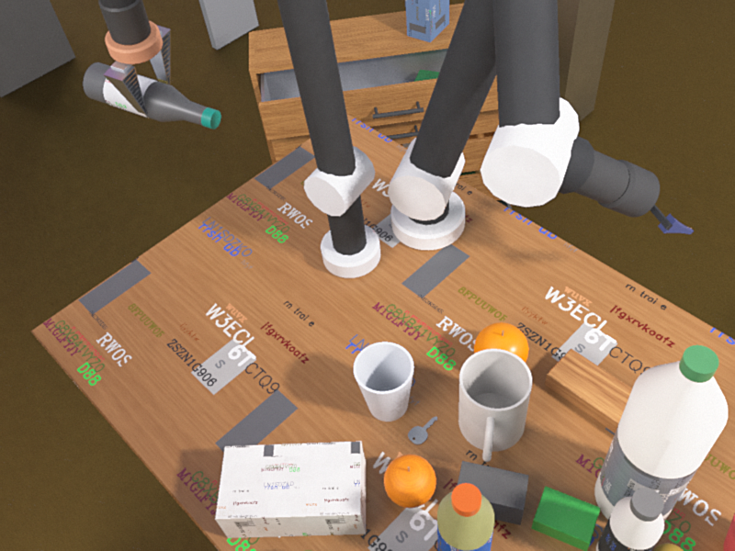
What distance separates the surface at (232, 387) from the camera?
Answer: Approximately 41 inches
Has the key seen at (420, 432) got more than 80 inches of space between it and the camera? Yes or no?
Answer: No
Give me the depth of the surface at (305, 504).
Answer: Approximately 33 inches
Please give distance of the block seen at (590, 388) from the bottle seen at (634, 522).
Answer: Approximately 9 inches
How far back is the surface at (435, 336) relative to the bottle seen at (634, 522), as seen by the camera?
Answer: Approximately 13 inches
Is the block seen at (590, 388) at less than 70 inches from the camera? Yes or no?
Answer: Yes
Let me know the depth of the cup seen at (385, 376).
Answer: Approximately 39 inches
How much distance separates the camera from the surface at (326, 264)?
Answer: Approximately 45 inches
